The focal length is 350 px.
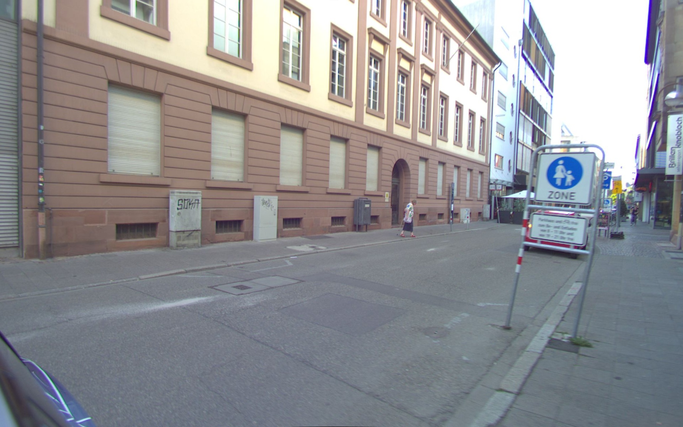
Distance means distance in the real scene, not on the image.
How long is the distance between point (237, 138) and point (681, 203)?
1867 cm

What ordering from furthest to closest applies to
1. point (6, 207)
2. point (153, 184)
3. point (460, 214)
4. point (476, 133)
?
point (476, 133) > point (460, 214) > point (153, 184) > point (6, 207)

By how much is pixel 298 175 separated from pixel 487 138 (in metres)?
22.9

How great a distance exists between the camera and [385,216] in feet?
59.7

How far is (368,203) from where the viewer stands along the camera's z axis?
16.0 metres

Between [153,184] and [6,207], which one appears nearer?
[6,207]

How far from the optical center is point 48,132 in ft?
24.7

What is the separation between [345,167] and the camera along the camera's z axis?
15765 millimetres

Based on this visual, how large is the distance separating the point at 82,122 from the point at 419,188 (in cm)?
1743

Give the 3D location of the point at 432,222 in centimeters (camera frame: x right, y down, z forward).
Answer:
(606, 63, 2244)

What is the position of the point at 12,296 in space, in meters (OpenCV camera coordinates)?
(-5.05, 1.27, 5.53)

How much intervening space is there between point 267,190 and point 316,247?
2.60 metres

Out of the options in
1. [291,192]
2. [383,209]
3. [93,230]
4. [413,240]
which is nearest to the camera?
[93,230]

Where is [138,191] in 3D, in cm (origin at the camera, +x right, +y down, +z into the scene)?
(-501, -51, 898)

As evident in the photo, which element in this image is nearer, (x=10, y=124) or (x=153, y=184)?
(x=10, y=124)

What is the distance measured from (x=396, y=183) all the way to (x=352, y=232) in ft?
19.1

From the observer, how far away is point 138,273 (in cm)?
719

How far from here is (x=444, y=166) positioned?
24.1 meters

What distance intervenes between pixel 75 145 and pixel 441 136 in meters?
20.1

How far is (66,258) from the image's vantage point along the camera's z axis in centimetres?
785

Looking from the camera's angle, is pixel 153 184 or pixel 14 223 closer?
pixel 14 223

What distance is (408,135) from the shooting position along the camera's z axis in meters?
19.9

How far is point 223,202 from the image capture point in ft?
35.7
